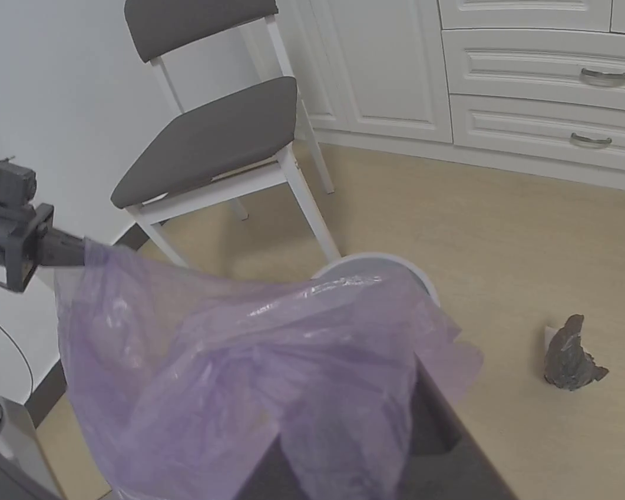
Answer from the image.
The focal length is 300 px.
<question>Is pixel <419, 250> located more distant from the camera compared to pixel <221, 209>?
Options: Yes | No</question>
<answer>No</answer>
<question>Is pixel <605, 423> located more distant from the camera compared to pixel <215, 217>?
Options: No | Yes</question>
<answer>No</answer>
<question>Is pixel <333, 75> located more distant from the camera compared to pixel <130, 159>?
Options: No | Yes</question>
<answer>No</answer>
<question>What's the depth of pixel <557, 14> in this frame?
Options: 14.8 in | 145.4 in | 67.9 in | 31.7 in</question>
<answer>14.8 in</answer>
<question>how far between pixel <221, 209> and pixel <333, 75>
Options: 40.6 in | 26.1 in</question>
<answer>26.1 in</answer>
<question>Could you work out the distance between pixel <419, 250> and pixel <215, 217>?
Options: 64.9 in | 30.7 in | 94.4 in | 44.7 in</question>
<answer>30.7 in</answer>
<question>How far does pixel <605, 423> sit from pixel <557, 14>?
Options: 15.1 in | 32.1 in</question>
<answer>32.1 in</answer>
